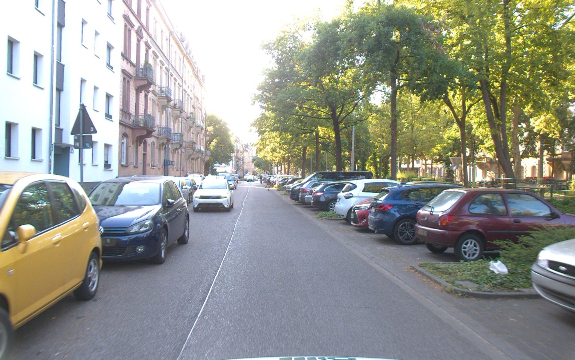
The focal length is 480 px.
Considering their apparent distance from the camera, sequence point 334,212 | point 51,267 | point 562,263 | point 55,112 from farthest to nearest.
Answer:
1. point 55,112
2. point 334,212
3. point 562,263
4. point 51,267

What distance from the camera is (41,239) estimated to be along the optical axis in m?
4.53

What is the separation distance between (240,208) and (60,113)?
32.3 feet

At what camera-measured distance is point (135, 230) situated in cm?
801

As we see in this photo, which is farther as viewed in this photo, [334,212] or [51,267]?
[334,212]

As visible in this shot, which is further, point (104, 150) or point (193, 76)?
point (193, 76)

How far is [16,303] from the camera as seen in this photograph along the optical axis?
3987mm

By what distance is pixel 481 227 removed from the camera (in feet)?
30.4

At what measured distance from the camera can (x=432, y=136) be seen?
4662cm

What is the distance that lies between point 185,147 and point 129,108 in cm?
2939

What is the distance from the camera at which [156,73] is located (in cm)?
4503

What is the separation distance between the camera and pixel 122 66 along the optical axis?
33316 millimetres

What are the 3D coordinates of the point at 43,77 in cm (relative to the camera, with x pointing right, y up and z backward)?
(-1063, 405, -2067)

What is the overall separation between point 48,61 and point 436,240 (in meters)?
18.6

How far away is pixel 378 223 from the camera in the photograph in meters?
12.1

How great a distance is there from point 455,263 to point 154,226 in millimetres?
5395

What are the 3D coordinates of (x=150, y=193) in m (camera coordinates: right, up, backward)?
(-2.93, -0.33, -10.01)

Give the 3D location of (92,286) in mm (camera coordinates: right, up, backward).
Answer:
(-2467, -1280, -5964)

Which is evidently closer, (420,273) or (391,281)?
(391,281)

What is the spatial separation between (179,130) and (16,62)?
135 feet

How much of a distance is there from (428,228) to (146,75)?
31.4 m

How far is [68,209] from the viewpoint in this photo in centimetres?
555

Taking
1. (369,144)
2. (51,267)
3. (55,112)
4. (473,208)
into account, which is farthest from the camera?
(369,144)
